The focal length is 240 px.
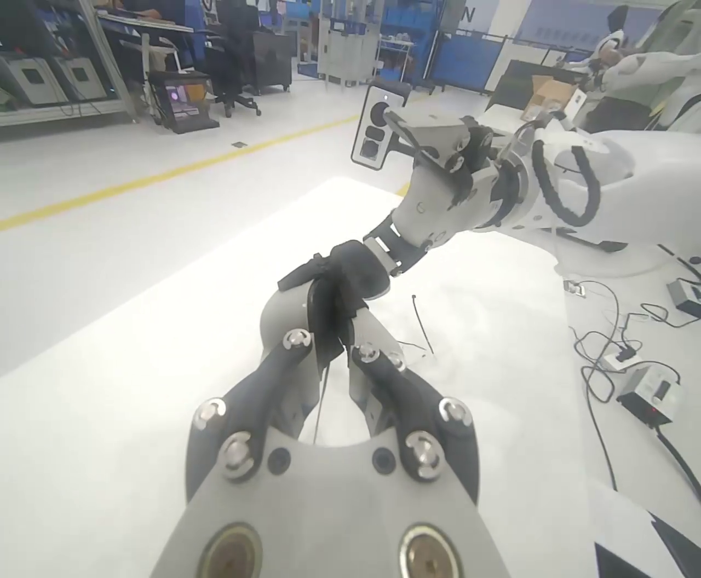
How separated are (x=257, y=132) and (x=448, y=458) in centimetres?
313.3

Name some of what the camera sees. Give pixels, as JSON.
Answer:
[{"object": "thin black zip tie", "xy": [322, 397]}]

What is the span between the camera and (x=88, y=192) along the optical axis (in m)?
1.543

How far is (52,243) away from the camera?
4.104 feet

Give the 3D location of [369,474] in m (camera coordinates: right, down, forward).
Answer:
(0.008, 0.043, 0.056)

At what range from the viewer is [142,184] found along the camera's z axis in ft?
5.533

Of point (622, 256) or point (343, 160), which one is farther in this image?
point (343, 160)

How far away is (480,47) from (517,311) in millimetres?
5885

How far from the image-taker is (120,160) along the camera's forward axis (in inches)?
73.82

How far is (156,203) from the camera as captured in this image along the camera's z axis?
1.561 metres

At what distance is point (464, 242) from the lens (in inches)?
21.76

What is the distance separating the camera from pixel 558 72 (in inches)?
77.28

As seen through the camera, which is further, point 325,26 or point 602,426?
point 325,26

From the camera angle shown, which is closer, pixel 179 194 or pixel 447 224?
pixel 447 224

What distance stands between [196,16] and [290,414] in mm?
3755

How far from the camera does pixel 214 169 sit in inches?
76.34

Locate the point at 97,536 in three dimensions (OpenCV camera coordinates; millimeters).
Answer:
(-197, 204, 200)

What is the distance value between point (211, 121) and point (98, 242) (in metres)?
1.878
